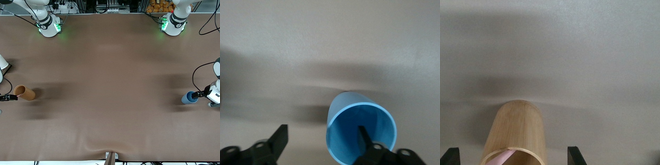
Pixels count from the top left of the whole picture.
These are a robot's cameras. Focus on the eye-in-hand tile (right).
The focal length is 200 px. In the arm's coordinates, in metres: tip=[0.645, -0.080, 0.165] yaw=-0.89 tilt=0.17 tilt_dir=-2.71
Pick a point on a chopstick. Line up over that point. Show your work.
Chopstick: pixel (496, 164)
Spot straight below the gripper: (524, 86)
Error right in the picture: about -0.024 m
Error up in the picture: about -0.045 m
Picture right, in the arm's axes = (cos(yaw), sin(yaw)) = (cos(-0.89), sin(-0.89)) = (0.629, -0.777)
Picture up, in the arm's axes = (-sin(yaw), cos(yaw)) = (0.777, 0.629)
Move = error right * picture right + error up * picture up = -0.024 * (0.629, -0.777) + (-0.045) * (0.777, 0.629) = (-0.050, -0.010) m
Target = tip + move = (0.645, -0.080) + (-0.050, -0.010) = (0.595, -0.090) m
Distance to move = sqrt((-0.050)^2 + (-0.010)^2) = 0.051 m
Lined up already (within 0.02 m)? 0.051 >= 0.02, so no
